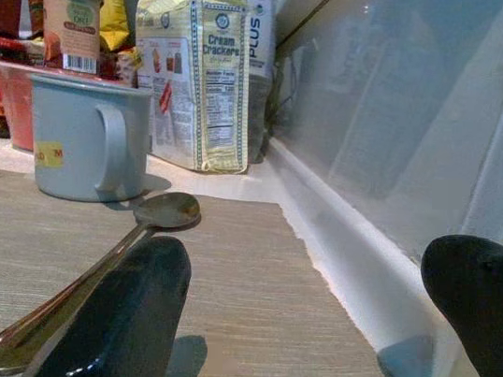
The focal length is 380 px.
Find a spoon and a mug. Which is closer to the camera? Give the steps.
Spoon: pixel (11, 350), depth ≈ 12.1 cm
Mug: pixel (90, 123), depth ≈ 24.6 cm
Depths: 12.1 < 24.6
Closer to the camera: spoon
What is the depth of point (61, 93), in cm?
23.9
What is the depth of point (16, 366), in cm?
11.5
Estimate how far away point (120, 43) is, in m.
0.468
